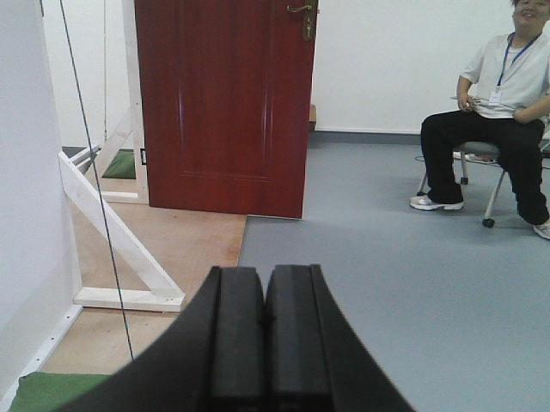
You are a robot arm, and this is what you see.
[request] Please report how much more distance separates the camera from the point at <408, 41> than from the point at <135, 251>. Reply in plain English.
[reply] Depth difference is 2.03 m.
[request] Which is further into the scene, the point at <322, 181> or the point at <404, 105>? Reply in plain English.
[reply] The point at <404, 105> is the farther one.
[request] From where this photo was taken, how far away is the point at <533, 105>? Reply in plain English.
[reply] Close to 2.07 m.
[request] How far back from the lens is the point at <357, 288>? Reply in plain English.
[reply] 1.73 m or so.
